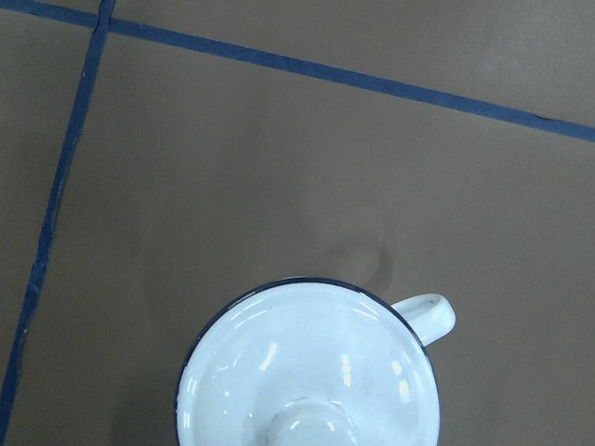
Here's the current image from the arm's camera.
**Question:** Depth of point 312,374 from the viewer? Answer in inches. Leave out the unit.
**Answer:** 6.9

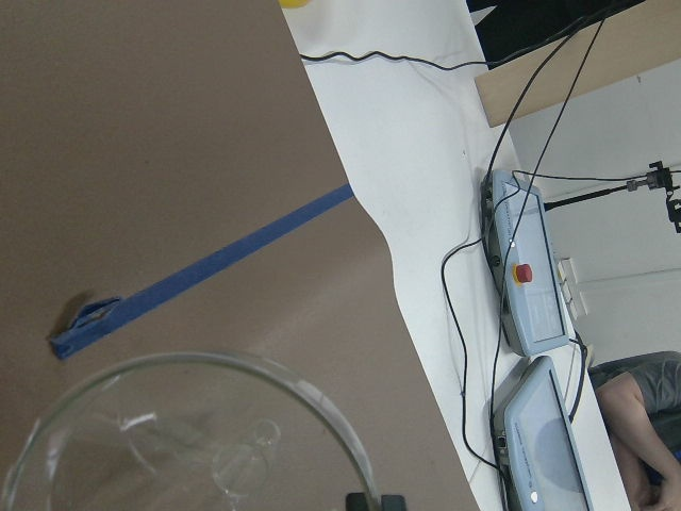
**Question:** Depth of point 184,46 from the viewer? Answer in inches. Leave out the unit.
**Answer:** 10.5

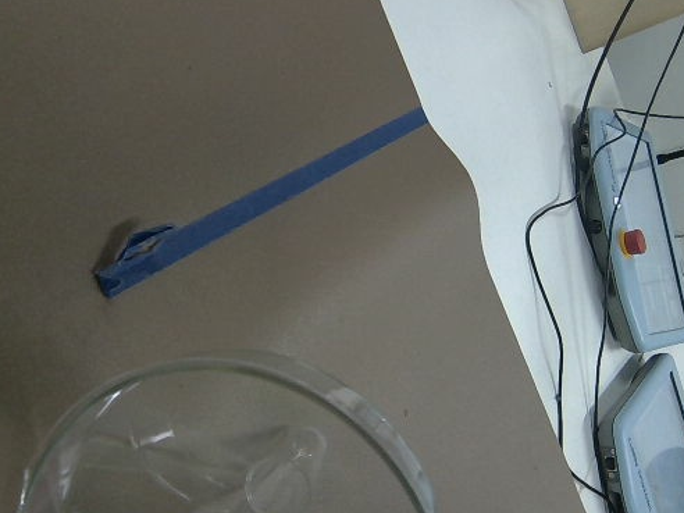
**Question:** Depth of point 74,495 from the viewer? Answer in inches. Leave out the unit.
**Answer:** 7.5

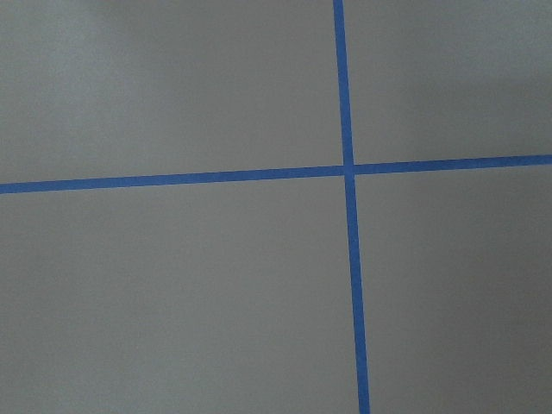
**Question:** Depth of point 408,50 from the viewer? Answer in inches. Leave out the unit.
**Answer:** 15.6

